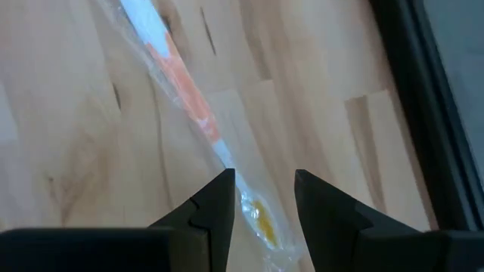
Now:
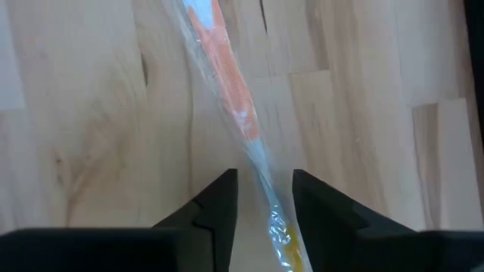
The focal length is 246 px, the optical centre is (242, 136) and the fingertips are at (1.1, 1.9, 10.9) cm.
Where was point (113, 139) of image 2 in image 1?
[95, 156]
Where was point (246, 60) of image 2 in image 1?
[201, 78]
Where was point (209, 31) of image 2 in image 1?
[167, 59]
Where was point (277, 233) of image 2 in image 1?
[249, 209]
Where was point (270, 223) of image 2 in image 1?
[241, 203]
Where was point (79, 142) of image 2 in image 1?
[67, 162]
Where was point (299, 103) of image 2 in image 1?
[250, 108]
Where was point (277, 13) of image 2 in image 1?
[222, 39]
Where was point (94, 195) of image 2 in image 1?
[84, 204]
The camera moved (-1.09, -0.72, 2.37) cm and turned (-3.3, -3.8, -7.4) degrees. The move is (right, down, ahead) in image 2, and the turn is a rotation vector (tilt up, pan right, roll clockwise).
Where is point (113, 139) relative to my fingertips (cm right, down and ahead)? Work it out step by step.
Same point in image 1: (95, 156)
Lens distortion: small
Without the rotation = (95, 156) rotated by (3.3, 3.8, 7.4) degrees = (116, 124)
Disparity in y = 124 - 139 = -15 px
Pixels from centre = 124 - 136 = -12 px
Depth = (focal length · move down - pixels from centre · move ahead) / disparity = (246 · (-0.72) - (-12) · 2.37) / (-15) = (-177.12 - (-28.44)) / (-15) = -148.68 / (-15) = 9.9 cm
Right of the camera = (x - centre x) · depth / focal length = (113 - 242) · 9.9 / 246 = -5.2 cm
Down from the camera = (y - centre y) · depth / focal length = (139 - 136) · 9.9 / 246 = 0.1 cm
Offset = (right, down, depth) - fingertips = (-5.2, 0.1, 9.9) - (1.1, 1.9, 10.9) = (-6.3, -1.8, -1.0) cm
Would the fingertips close on that exact spot? no
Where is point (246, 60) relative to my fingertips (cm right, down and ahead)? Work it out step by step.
Same point in image 1: (201, 78)
Lens distortion: small
Without the rotation = (201, 78) rotated by (3.3, 3.8, 7.4) degrees = (226, 60)
Disparity in x = 226 - 246 = -20 px
Pixels from centre = 226 - 242 = -16 px
Depth = (focal length · move right - pixels from centre · move ahead) / disparity = (246 · (-1.09) - (-16) · 2.37) / (-20) = (-268.14 - (-37.92)) / (-20) = -230.22 / (-20) = 11.5 cm
Right of the camera = (x - centre x) · depth / focal length = (246 - 242) · 11.5 / 246 = 0.2 cm
Down from the camera = (y - centre y) · depth / focal length = (60 - 136) · 11.5 / 246 = -3.6 cm
Offset = (right, down, depth) - fingertips = (0.2, -3.6, 11.5) - (1.1, 1.9, 10.9) = (-0.9, -5.5, 0.6) cm
Would the fingertips close on that exact spot? no
